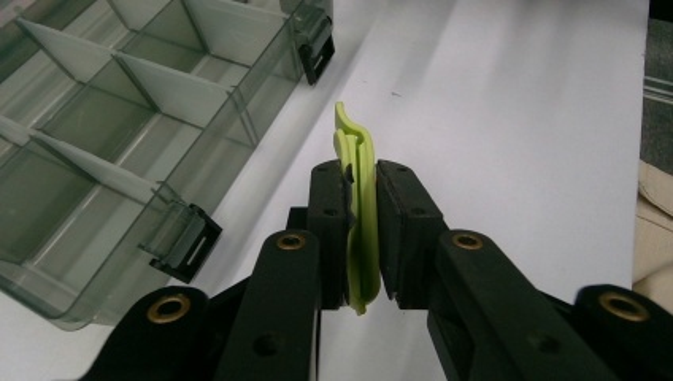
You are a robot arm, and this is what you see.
depth reading for the organiser box at column 119, row 151: 17.5 centimetres
depth reading for the lime-green plastic clip at column 361, row 215: 9.8 centimetres
depth reading for the point at column 384, row 48: 20.5 centimetres
